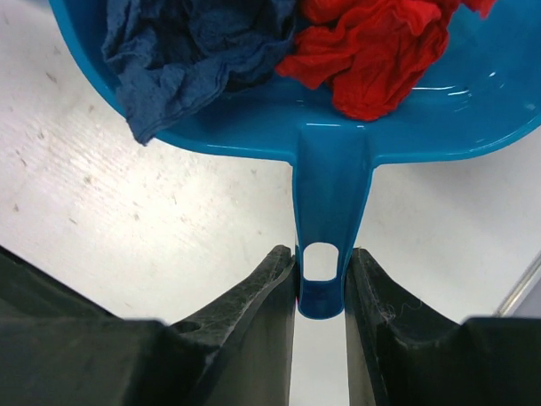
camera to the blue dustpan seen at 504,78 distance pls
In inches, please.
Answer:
About 4.1 inches from the camera.
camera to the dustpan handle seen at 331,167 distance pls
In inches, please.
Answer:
About 4.1 inches from the camera.
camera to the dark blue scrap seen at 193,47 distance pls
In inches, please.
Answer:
About 3.4 inches from the camera.
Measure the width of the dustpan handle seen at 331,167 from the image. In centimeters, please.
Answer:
Around 1.9 centimeters across.
